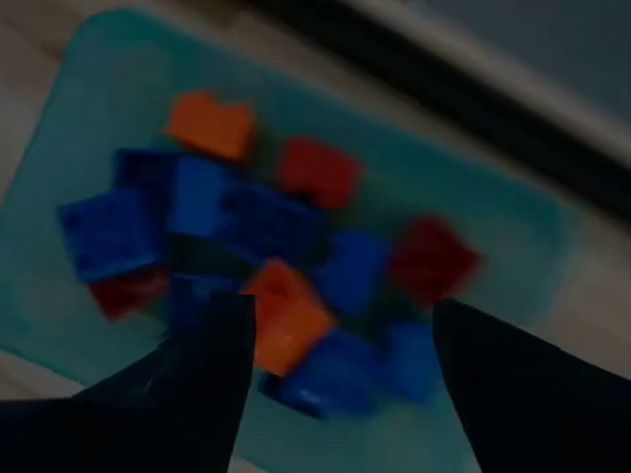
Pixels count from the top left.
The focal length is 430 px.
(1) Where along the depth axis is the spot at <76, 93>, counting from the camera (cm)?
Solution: 21.1 cm
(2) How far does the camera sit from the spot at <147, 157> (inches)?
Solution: 7.0 in
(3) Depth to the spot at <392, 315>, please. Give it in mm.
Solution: 197 mm
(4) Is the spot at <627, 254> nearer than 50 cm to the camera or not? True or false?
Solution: True
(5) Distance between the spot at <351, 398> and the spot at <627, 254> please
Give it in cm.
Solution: 15.3 cm
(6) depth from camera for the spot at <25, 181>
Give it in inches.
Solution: 8.3 in
